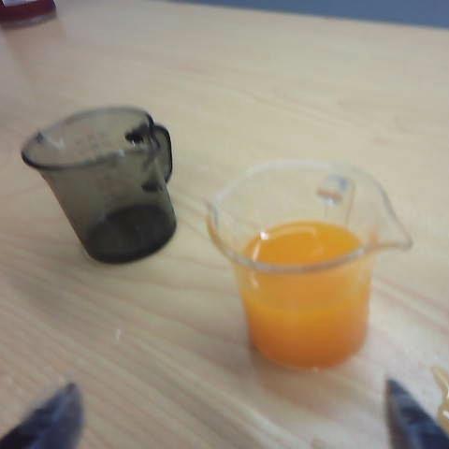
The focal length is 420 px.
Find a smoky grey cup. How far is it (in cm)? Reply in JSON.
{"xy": [110, 182], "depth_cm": 18.6}
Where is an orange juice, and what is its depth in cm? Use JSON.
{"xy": [304, 289], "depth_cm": 13.5}
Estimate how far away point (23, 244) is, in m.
0.239
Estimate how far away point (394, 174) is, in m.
0.256
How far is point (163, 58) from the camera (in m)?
0.460
